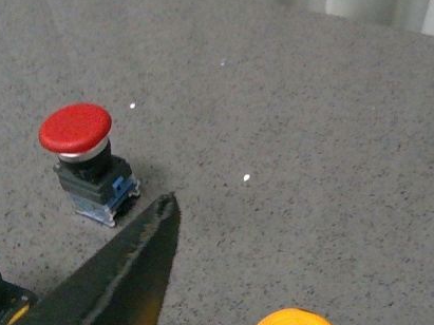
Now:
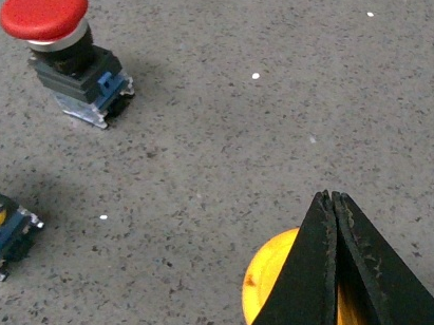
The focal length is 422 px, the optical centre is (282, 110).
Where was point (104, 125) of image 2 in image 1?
[112, 223]
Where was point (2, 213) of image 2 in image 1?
[26, 306]
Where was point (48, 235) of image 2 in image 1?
out of view
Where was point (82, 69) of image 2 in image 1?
[100, 175]
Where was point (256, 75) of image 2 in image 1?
[246, 176]
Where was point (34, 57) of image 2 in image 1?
[58, 165]
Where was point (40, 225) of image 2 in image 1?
hidden
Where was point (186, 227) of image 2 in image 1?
[185, 317]
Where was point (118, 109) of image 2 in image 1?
[126, 209]
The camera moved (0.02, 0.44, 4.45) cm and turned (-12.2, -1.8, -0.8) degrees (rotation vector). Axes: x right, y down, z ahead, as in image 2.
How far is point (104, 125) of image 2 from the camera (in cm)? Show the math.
In image 1: (112, 223)
Lens distortion: small
Corrected for the turn = (112, 223) rotated by (12.2, 1.8, 0.8) degrees = (132, 128)
Shift in x = 132 − 104 = 28 px
Pixels from centre = 132 − 282 = -150 px
Depth = (focal length × move right − pixels from centre × move ahead) ÷ shift = (422 × 0.02 − (-150) × 4.45) ÷ 28 = (8.44 − (-667.5)) ÷ 28 = 675.94 ÷ 28 = 24.1 cm
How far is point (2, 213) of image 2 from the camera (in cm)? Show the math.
In image 1: (26, 306)
Lens distortion: small
Corrected for the turn = (26, 306) rotated by (12.2, 1.8, 0.8) degrees = (59, 200)
Shift in x = 59 − 2 = 57 px
Pixels from centre = 59 − 282 = -223 px
Depth = (focal length × move right − pixels from centre × move ahead) ÷ shift = (422 × 0.02 − (-223) × 4.45) ÷ 57 = (8.44 − (-992.35)) ÷ 57 = 1000.79 ÷ 57 = 17.6 cm
